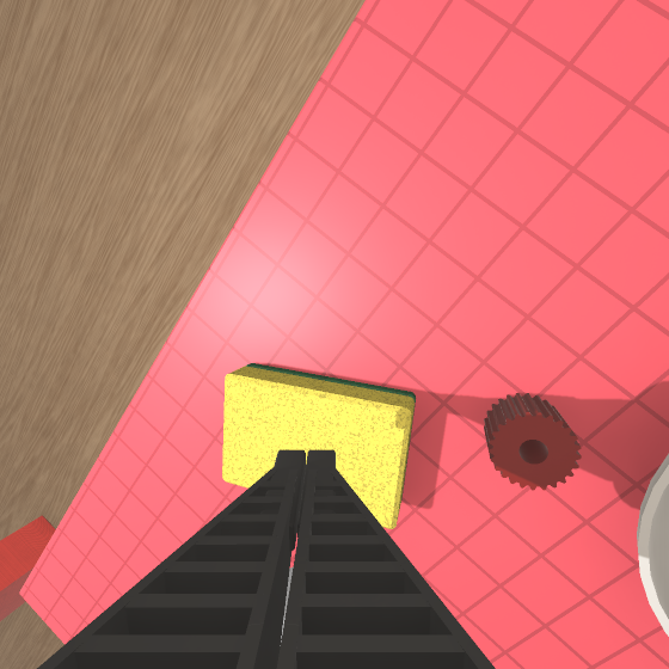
In this photo, does the sponge @ column 319, row 421 lie less than 4 inches from the point the shot was taken from? Return a boolean. false
what depth is the gear @ column 533, row 454 at Somewhere near 5.8 inches.
What's the z-distance of the surface at column 667, row 428 from the camera? About 5.7 inches from the camera.
